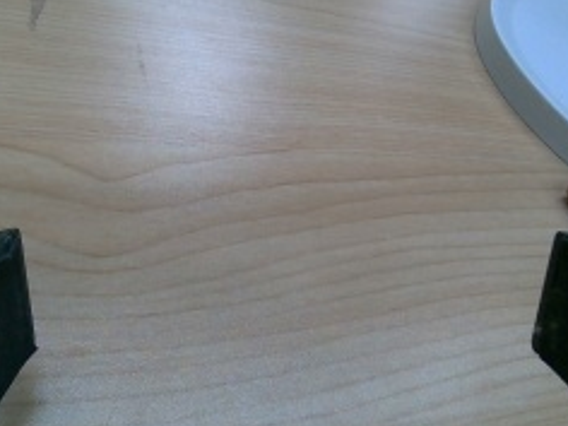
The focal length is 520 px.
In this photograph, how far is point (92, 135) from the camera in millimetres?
144

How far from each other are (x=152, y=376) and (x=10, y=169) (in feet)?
0.217

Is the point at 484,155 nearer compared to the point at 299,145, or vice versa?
the point at 299,145

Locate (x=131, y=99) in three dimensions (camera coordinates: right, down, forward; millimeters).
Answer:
(-48, -35, 159)

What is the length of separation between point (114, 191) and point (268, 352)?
0.058 m

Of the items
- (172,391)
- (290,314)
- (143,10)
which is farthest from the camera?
(143,10)

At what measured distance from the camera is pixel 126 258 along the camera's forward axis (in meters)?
0.123

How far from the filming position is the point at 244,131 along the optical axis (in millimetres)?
167

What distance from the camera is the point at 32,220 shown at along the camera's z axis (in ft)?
0.396

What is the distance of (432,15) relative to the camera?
0.878 ft

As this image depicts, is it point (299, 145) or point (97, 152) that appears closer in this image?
point (97, 152)

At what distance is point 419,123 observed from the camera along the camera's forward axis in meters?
0.203

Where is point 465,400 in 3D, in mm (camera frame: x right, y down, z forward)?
(44, 46, 130)

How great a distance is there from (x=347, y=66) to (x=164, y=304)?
13.3 cm

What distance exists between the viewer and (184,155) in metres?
0.151

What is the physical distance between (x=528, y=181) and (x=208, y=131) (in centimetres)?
12.0

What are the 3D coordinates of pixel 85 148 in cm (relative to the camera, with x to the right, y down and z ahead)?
(-5.5, -1.8, 14.0)

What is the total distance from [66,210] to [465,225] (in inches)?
4.78

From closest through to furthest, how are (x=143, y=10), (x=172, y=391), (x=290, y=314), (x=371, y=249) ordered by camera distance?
(x=172, y=391)
(x=290, y=314)
(x=371, y=249)
(x=143, y=10)

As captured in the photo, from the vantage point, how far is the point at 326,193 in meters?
0.161

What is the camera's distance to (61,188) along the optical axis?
0.129 m

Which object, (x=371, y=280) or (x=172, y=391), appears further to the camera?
(x=371, y=280)

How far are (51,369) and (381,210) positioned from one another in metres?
0.105
